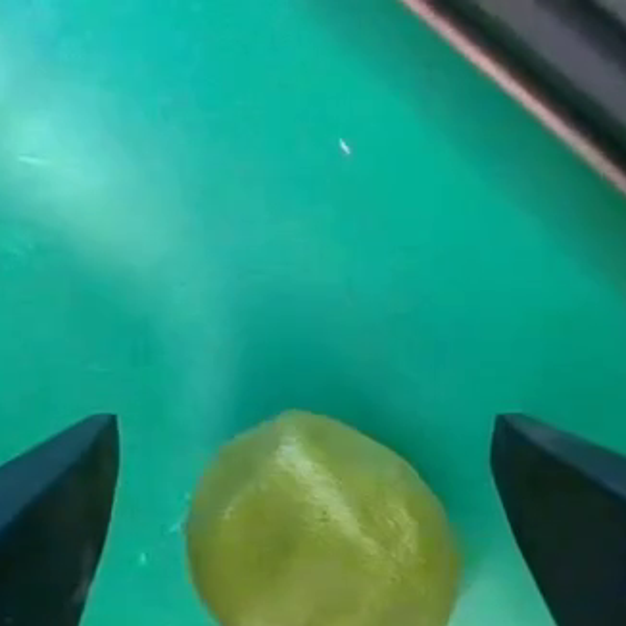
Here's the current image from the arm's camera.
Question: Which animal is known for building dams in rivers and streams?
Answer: The beaver

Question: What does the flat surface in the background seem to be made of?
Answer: Smooth plastic or painted material

Question: In the wrist-mounted camera's picture, how far above or below the tool's aim does the yellow-green lime at (323, 548) appear (millimetres)? Positive means down.
Answer: 16

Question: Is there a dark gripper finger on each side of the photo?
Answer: Yes, one on each side.

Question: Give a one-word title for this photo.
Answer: Gripping

Question: Tell me how far into the scene the yellow-green lime at (323, 548) sits, measured from the camera. Give it in millimetres.
Answer: 110

